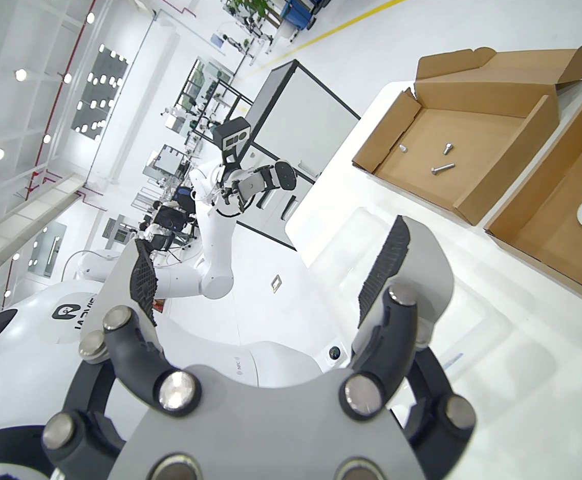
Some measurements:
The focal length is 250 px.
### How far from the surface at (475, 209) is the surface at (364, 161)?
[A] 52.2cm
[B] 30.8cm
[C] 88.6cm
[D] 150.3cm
[B]

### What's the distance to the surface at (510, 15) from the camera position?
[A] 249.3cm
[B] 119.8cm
[B]

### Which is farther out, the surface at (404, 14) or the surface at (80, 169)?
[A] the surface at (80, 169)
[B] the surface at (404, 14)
[A]

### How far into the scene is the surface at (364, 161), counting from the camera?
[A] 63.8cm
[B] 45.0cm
[A]

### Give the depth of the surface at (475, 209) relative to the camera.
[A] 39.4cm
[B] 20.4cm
[A]

